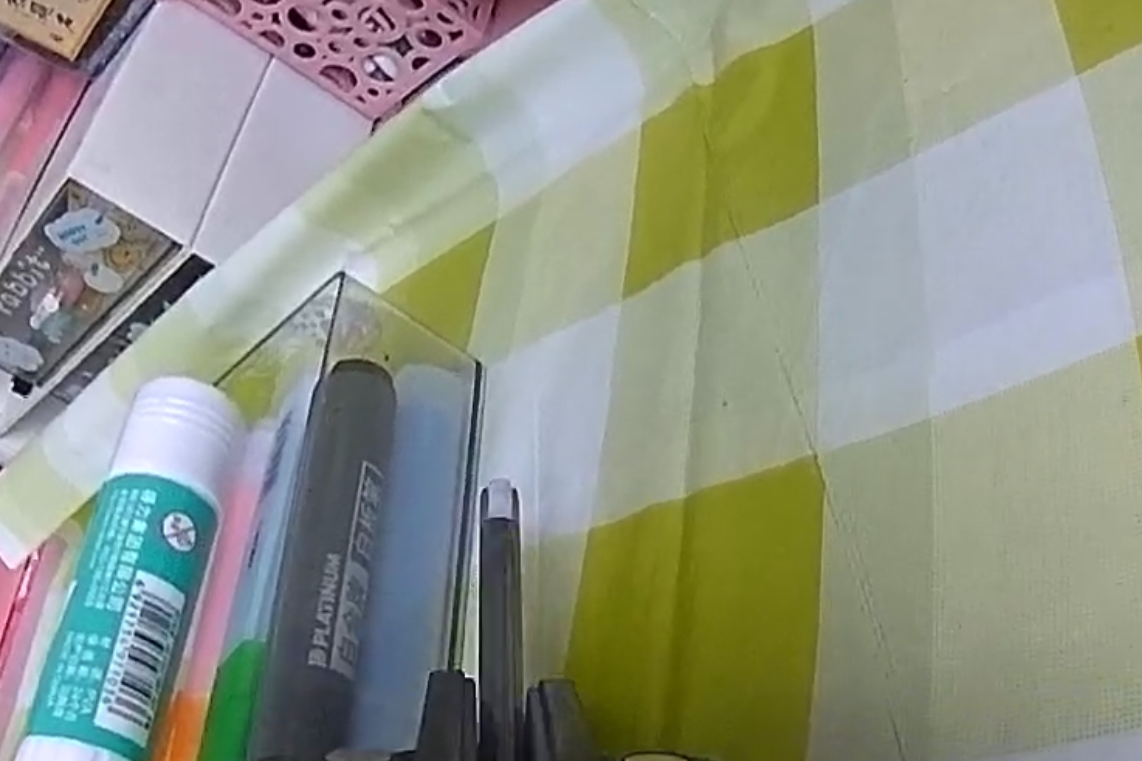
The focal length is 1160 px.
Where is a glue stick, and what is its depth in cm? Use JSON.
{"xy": [154, 516], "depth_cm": 25.2}
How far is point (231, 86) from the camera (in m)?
0.404
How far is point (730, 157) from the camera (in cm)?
24.1
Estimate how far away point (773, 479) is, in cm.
19.0
